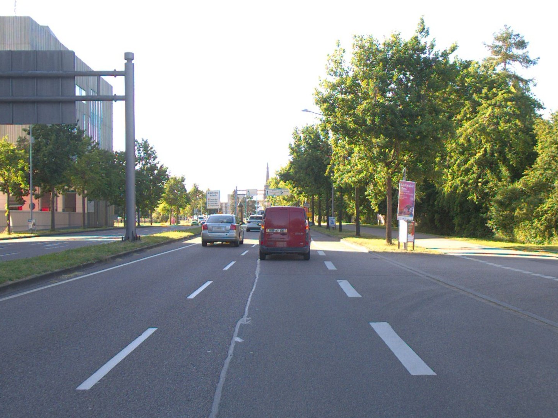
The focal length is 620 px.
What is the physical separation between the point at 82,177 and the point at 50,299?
6116 cm

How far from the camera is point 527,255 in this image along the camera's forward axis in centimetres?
2242

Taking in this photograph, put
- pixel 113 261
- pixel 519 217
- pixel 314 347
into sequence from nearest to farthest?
pixel 314 347 → pixel 113 261 → pixel 519 217

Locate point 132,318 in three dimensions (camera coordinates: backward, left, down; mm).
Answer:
(-9076, 2124, 1527)

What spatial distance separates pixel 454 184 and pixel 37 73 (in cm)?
2608

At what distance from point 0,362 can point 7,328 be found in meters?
2.04

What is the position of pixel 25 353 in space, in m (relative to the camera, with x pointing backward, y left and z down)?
(-6.81, 2.75, 1.50)

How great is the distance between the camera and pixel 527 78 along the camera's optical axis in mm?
54454

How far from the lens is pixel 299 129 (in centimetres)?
7924

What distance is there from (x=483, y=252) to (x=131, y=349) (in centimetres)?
1932

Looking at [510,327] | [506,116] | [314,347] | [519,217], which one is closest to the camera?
[314,347]

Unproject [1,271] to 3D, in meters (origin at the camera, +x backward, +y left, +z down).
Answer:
(-13.19, 5.83, 1.25)

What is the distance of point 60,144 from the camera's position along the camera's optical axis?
5721cm

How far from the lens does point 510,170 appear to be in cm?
3896

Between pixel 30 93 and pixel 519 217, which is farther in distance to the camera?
pixel 519 217

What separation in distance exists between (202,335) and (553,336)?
4584 mm

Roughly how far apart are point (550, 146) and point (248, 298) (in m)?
26.3

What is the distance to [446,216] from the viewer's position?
156 ft

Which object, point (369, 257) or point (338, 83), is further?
point (338, 83)

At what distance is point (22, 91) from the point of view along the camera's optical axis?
26826 mm

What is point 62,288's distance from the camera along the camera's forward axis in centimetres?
1260

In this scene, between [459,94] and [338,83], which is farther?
[459,94]

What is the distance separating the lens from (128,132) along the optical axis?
26.4 meters
